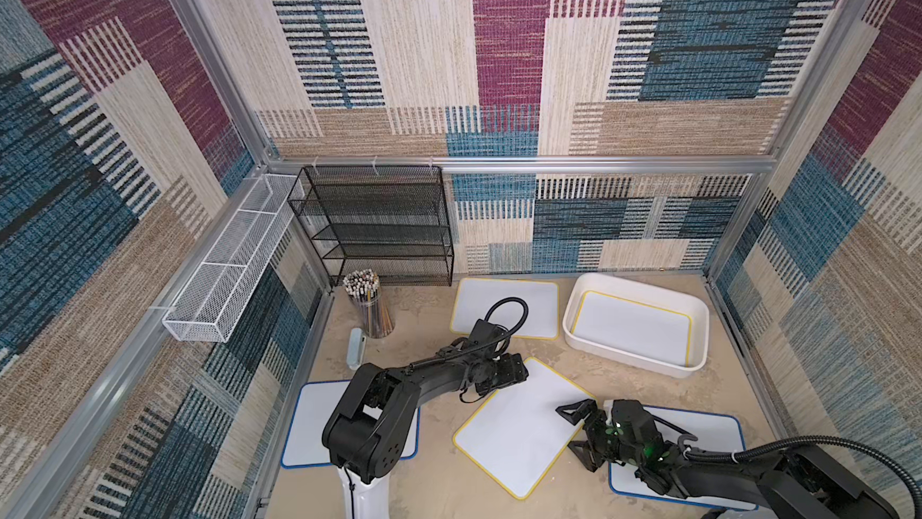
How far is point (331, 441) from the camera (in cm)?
52.7
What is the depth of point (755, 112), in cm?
89.8
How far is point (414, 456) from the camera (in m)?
0.90
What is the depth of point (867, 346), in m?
0.74
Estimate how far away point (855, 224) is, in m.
0.76
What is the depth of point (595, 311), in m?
1.13
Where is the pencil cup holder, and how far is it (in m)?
(362, 286), 0.959 m
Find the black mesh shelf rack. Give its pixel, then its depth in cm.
(390, 221), 111.5 cm
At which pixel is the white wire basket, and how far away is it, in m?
(208, 308), 0.715 m
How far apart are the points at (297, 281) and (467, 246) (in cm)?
48.2
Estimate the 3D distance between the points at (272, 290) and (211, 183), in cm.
28.0
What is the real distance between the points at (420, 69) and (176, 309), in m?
0.63
